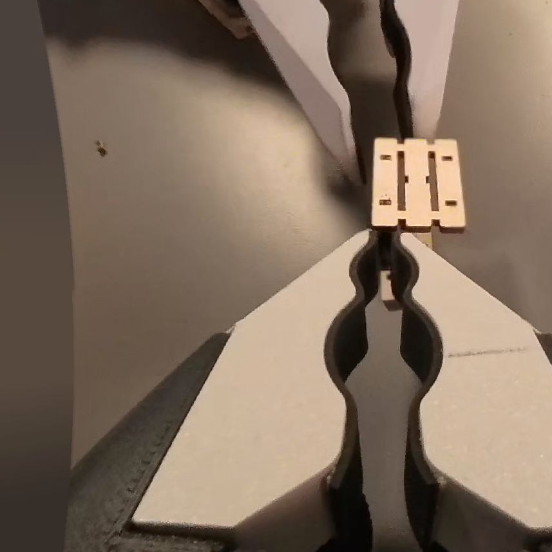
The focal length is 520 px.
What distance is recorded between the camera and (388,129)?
7.98 inches

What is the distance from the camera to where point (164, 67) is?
0.27m

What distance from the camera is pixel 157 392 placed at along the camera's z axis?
0.295ft

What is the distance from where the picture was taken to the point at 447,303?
98 millimetres

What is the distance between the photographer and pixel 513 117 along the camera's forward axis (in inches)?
7.20

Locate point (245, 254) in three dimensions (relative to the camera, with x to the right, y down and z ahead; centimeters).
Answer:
(-0.8, -0.8, 20.1)

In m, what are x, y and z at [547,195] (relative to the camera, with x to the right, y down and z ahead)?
(0.094, -0.028, 0.163)

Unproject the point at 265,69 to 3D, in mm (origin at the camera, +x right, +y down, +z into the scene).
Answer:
(-1, -94, 245)

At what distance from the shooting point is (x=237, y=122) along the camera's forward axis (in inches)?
9.30

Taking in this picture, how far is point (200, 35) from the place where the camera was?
27.5cm

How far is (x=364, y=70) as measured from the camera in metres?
0.22

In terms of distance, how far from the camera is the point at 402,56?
159 millimetres
